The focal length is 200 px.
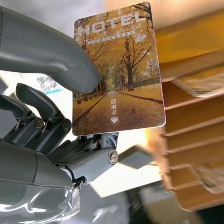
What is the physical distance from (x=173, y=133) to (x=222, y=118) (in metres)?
0.049

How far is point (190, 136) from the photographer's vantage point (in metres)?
0.210

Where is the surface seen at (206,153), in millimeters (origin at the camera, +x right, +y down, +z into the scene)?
(102, 45, 223)

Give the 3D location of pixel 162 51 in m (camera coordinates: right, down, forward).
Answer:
(0.048, -0.057, 0.195)

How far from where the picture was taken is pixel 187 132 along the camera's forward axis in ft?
0.696

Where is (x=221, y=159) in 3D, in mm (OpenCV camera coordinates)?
(115, 50, 218)

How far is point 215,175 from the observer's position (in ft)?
0.657

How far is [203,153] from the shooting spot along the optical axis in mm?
223

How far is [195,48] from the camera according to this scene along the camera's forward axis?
0.624ft

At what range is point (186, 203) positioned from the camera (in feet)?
0.797

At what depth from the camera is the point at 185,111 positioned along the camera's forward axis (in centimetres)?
20.7

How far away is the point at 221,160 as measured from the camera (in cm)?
21.7

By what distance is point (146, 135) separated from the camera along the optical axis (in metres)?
0.371
